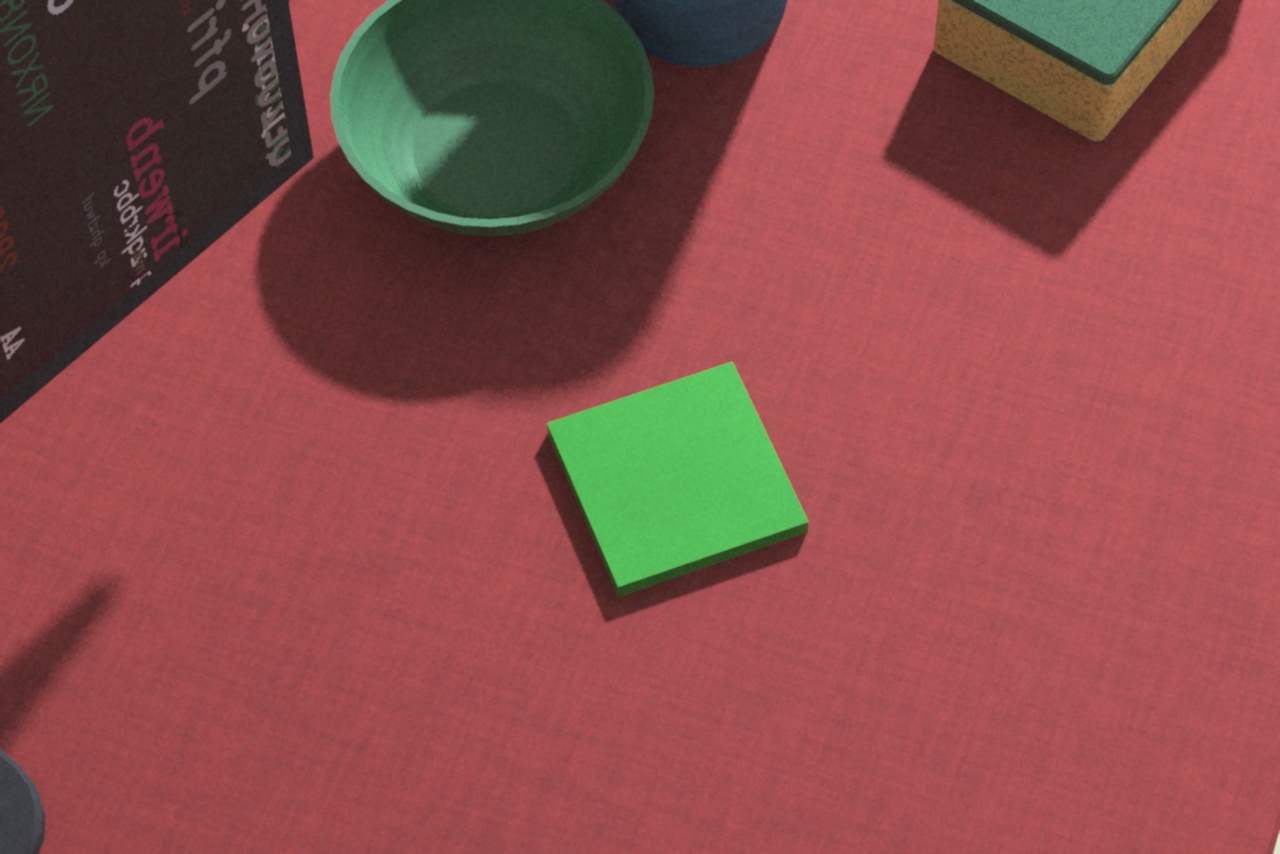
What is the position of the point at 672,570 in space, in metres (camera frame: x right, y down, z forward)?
(0.010, 0.046, 1.027)

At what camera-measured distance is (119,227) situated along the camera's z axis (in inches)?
37.58

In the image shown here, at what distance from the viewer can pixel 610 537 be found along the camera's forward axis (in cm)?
103.2

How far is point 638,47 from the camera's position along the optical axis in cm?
110.0

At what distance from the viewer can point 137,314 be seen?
1087 mm

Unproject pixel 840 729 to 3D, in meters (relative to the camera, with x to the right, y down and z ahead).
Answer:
(0.063, 0.095, 1.003)

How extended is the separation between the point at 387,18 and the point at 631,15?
0.09 m

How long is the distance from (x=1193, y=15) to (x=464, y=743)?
374 mm

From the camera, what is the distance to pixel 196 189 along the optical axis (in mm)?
976

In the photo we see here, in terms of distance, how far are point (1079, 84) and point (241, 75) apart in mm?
306

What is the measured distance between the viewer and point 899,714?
100.6 cm

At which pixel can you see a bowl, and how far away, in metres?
[492,108], 1.126 metres

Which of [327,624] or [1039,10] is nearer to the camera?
[327,624]

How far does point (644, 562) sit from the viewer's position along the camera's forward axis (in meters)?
1.03

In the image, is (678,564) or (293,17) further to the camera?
(293,17)

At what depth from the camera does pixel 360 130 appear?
110.0 centimetres

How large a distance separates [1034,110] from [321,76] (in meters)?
0.25

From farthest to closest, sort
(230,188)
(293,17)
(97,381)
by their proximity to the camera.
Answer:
(293,17), (97,381), (230,188)
